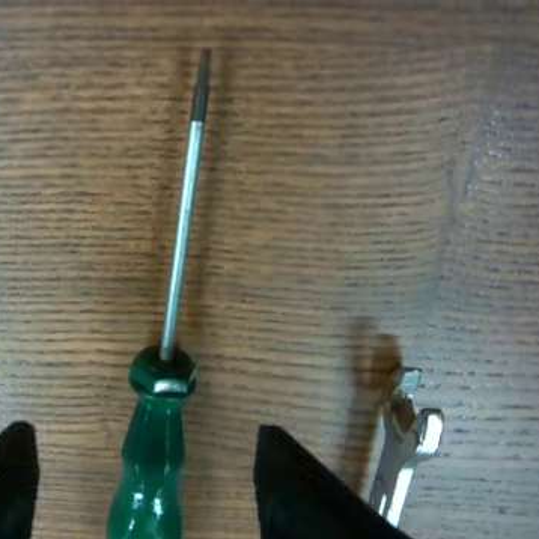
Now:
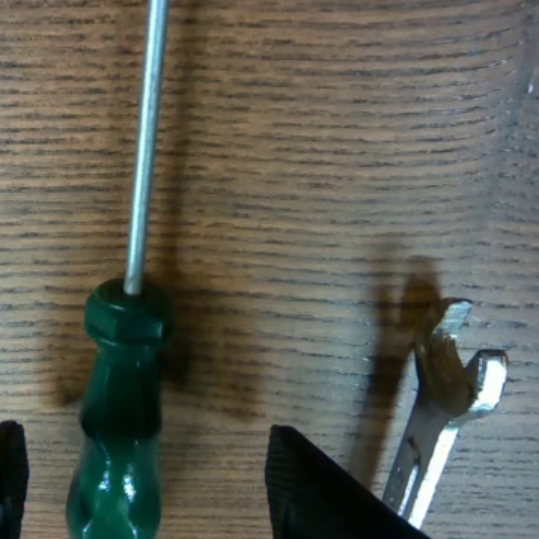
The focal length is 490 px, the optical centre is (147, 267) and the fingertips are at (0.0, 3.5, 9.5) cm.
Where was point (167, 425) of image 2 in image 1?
[189, 460]
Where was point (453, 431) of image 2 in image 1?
[409, 470]
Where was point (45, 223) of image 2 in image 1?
[101, 303]
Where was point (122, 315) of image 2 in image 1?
[157, 374]
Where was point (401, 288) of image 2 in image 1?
[370, 357]
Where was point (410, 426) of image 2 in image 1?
[380, 467]
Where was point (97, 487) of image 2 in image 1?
[132, 507]
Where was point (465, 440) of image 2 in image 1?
[428, 479]
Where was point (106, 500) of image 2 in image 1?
[139, 518]
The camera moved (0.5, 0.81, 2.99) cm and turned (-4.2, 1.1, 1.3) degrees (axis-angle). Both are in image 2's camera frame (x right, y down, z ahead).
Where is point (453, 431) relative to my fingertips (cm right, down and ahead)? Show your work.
In image 1: (409, 470)
Lens distortion: small
With the camera's turn undone = (409, 470) rotated by (4.2, -1.1, -1.3) degrees = (394, 422)
Disparity in x = 394 − 453 = -59 px
Pixels from centre = 394 − 147 = 247 px
Depth = (focal length × move right − pixels from centre × move ahead) / disparity = (490 × 0.5 − 247 × 2.99) / (-59) = (245 − 738.53) / (-59) = -493.53 / (-59) = 8.4 cm
Right of the camera = (x − centre x) × depth / focal length = (453 − 147) × 8.4 / 490 = 5.2 cm
Down from the camera = (y − centre y) × depth / focal length = (431 − 267) × 8.4 / 490 = 2.8 cm
Offset = (right, down, depth) − fingertips = (5.2, 2.8, 8.4) − (0.0, 3.5, 9.5) = (5.2, -0.7, -1.1) cm
Between the fingers? no
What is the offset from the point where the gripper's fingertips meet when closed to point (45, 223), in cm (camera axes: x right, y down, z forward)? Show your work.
In image 1: (101, 303)
Lens distortion: small
With the camera's turn undone = (101, 303) rotated by (4.2, -1.1, -1.3) degrees = (92, 268)
Disparity in x = 92 − 45 = 47 px
Pixels from centre = 92 − 147 = -55 px
Depth = (focal length × move right − pixels from centre × move ahead) / disparity = (490 × 0.5 − (-55) × 2.99) / 47 = (245 − (-164.45)) / 47 = 409.45 / 47 = 8.7 cm
Right of the camera = (x − centre x) × depth / focal length = (45 − 147) × 8.7 / 490 = -1.8 cm
Down from the camera = (y − centre y) × depth / focal length = (223 − 267) × 8.7 / 490 = -0.8 cm
Offset = (right, down, depth) − fingertips = (-1.8, -0.8, 8.7) − (0.0, 3.5, 9.5) = (-1.8, -4.3, -0.8) cm
Between the fingers? no
